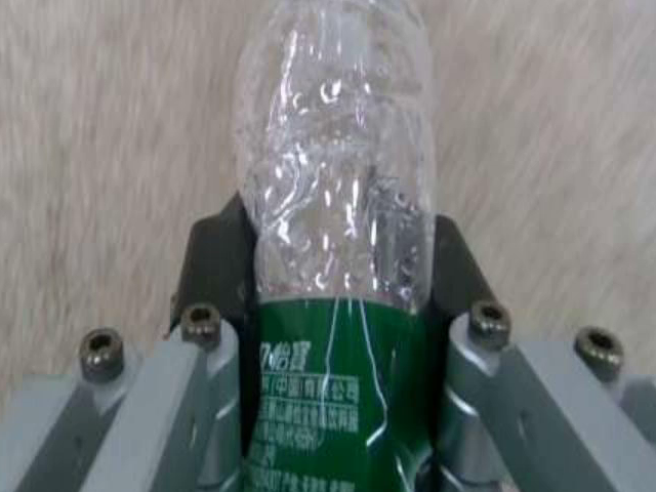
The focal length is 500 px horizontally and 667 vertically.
The camera sees the spot at pixel 224,144 at a depth of 181 millimetres.
The distance from the camera to the spot at pixel 571,196 is 193 millimetres.
The camera sees the spot at pixel 271,470 at a depth of 93 millimetres.
In camera coordinates, the spot at pixel 3,284 has a depth of 161 millimetres.
Of the spot at pixel 638,151 and the spot at pixel 355,105, the camera is closer to the spot at pixel 355,105.
From the viewpoint of this photo, the spot at pixel 509,376 is 84 millimetres away.
